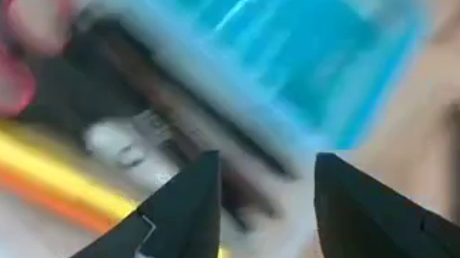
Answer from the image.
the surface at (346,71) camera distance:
0.295 m
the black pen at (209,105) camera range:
0.249 m
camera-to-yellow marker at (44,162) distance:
0.212 m
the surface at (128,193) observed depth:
0.227 m
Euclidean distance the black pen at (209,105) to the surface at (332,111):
0.080 m
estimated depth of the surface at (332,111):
0.280 m
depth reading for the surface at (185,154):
0.236 m
